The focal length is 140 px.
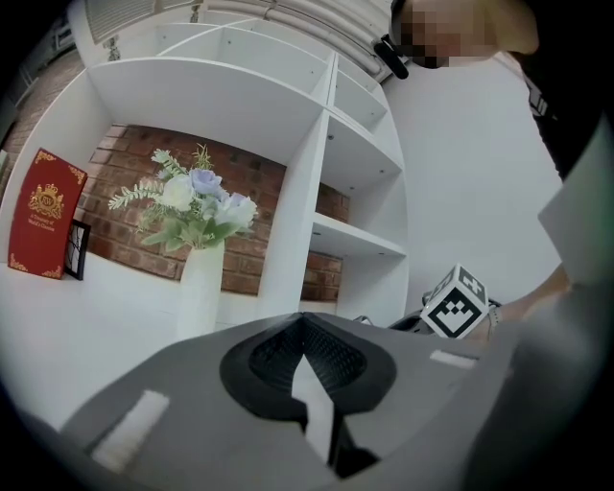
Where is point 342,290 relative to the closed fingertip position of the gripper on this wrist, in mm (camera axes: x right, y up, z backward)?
(120, -101, -356)

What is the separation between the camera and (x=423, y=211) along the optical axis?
0.547m

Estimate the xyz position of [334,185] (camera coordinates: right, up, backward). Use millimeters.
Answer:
(106, 211, -493)

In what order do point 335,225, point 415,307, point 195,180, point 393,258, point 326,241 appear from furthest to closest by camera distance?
1. point 415,307
2. point 393,258
3. point 326,241
4. point 335,225
5. point 195,180

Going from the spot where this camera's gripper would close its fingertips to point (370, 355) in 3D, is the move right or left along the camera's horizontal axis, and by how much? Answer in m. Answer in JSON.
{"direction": "right", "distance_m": 0.019}

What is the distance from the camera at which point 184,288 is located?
19.1 cm

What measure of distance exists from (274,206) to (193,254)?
0.334m

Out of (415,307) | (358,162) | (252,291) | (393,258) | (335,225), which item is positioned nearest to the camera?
(335,225)

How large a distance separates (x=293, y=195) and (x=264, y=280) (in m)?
0.207

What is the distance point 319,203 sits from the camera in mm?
582

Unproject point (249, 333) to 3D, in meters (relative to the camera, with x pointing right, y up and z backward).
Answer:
(-0.030, -0.048, -0.068)

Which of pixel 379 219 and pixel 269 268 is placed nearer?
pixel 269 268

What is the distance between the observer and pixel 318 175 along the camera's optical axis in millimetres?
208

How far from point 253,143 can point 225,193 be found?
0.744ft

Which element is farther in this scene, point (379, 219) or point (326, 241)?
point (379, 219)

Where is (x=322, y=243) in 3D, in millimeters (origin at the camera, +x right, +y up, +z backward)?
(40, 3, -317)

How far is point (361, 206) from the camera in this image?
18.74 inches

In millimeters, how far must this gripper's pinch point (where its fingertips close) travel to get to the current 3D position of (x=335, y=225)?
135

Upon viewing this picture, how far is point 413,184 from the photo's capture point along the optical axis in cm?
61.2

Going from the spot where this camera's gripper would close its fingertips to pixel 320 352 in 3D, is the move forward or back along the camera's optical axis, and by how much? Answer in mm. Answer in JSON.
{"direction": "back", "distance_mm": 32}

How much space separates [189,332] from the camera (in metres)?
0.181

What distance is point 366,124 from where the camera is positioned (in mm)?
502

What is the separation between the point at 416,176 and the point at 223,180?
86.9 cm

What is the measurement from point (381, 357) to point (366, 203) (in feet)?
1.585

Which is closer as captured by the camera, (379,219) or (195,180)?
(195,180)

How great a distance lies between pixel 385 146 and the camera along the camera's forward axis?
421 millimetres

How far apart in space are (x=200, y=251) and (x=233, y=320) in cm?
22.9
